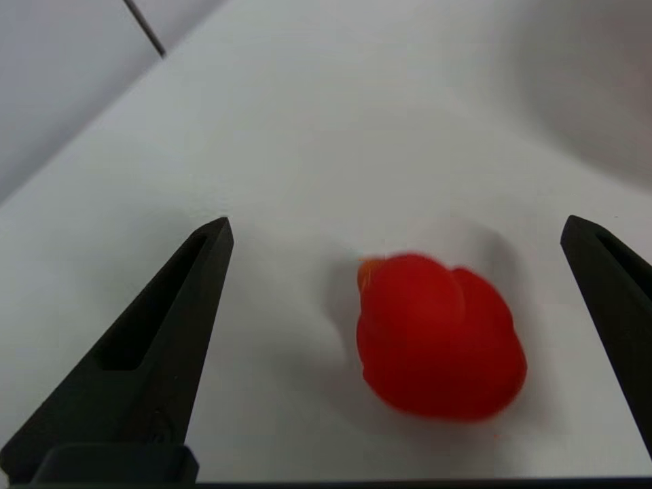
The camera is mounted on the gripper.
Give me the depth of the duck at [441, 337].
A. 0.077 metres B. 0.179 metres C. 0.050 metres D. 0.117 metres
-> D
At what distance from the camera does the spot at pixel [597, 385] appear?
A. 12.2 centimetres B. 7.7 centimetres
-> A
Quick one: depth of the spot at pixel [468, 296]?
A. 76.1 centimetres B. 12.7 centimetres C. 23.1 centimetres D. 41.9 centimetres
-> B
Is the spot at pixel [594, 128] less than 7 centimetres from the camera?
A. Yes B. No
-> B
